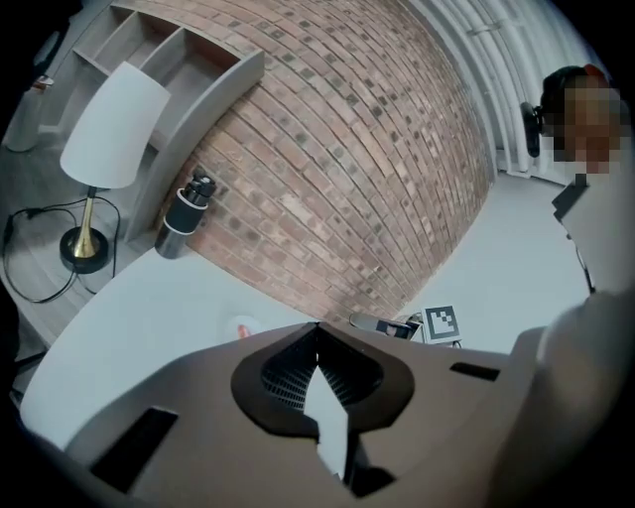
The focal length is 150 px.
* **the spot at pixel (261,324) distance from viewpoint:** 0.440 metres.
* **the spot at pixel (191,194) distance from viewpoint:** 0.291 metres.
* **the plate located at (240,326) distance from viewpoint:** 0.377 metres.
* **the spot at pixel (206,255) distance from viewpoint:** 0.470 metres.
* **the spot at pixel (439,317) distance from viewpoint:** 0.191 metres.
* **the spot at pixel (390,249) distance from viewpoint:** 0.687 metres.
